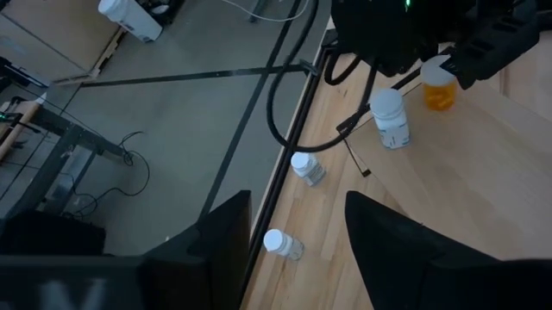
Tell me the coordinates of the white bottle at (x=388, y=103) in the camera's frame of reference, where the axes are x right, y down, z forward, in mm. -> [137, -67, 344]
